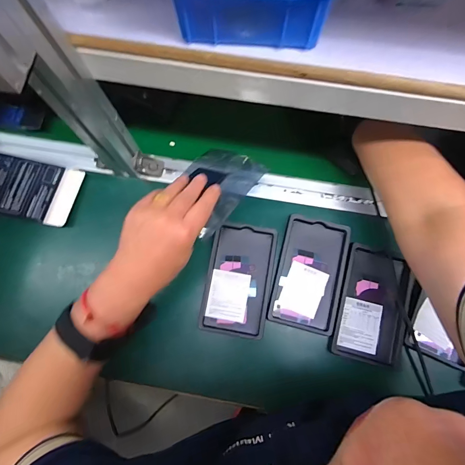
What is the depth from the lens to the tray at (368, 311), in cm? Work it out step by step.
Edge pixels: (384, 253), (360, 360)
Physical size parallel to the image plane ≈ 15.6 cm
Size in the image = √((384 - 360)² + (360 - 253)²) = 110 px
Focal length ≈ 310 px
Distance from the camera = focal length · physical size / size in the image = 310 · 15.6 / 110 = 44.0 cm
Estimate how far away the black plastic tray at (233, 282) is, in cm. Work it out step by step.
Edge pixels: (248, 225), (228, 333)
Physical size parallel to the image plane ≈ 16.1 cm
Size in the image = √((248 - 228)² + (333 - 225)²) = 110 px
Distance from the camera = focal length · physical size / size in the image = 310 · 16.1 / 110 = 45.4 cm
